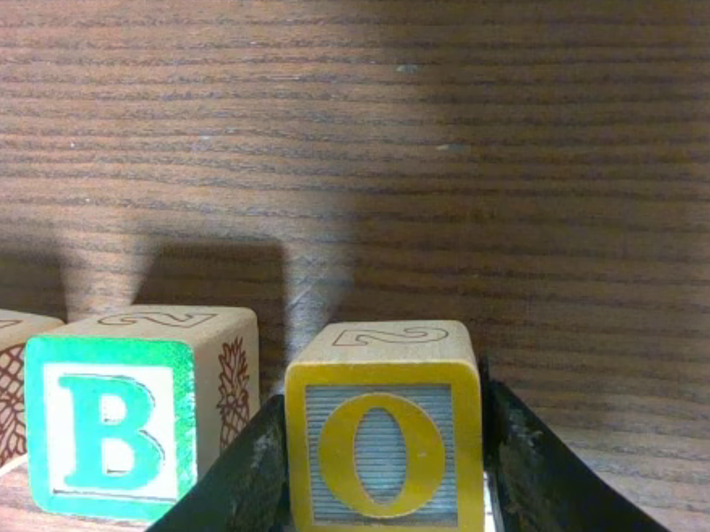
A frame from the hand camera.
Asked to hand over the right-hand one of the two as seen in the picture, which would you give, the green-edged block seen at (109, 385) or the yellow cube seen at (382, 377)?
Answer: the yellow cube
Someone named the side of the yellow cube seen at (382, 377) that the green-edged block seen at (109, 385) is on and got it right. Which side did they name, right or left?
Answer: left
